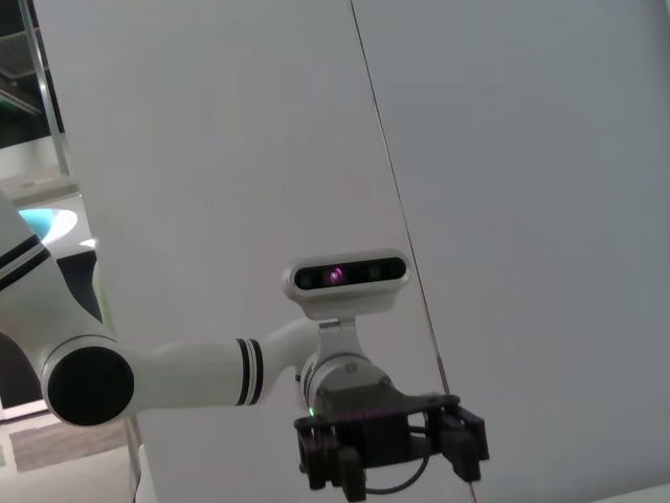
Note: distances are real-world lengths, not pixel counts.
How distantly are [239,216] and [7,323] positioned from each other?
13.78 inches

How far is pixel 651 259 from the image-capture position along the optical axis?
29.35 inches

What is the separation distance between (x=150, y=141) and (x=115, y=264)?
0.153 metres

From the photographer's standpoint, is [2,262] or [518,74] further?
[518,74]

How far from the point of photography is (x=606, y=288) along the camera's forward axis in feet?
2.445

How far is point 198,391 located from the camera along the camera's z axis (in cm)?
47.9

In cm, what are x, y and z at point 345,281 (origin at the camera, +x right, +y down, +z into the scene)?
(0.2, 1.9, 43.4)

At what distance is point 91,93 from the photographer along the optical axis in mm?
771

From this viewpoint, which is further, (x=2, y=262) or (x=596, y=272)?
(x=596, y=272)

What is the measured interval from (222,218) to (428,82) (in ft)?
0.969

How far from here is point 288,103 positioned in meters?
0.764

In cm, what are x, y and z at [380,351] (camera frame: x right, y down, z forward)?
(4.5, 11.6, 75.0)

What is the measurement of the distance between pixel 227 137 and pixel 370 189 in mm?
182

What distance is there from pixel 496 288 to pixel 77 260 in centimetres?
335.2

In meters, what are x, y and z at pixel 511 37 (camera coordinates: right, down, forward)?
(0.200, -0.256, 0.757)

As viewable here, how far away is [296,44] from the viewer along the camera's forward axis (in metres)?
0.765

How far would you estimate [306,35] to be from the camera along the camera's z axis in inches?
30.12

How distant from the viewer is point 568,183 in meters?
0.751

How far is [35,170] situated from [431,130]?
3.216 metres

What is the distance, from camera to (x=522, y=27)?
0.758 m
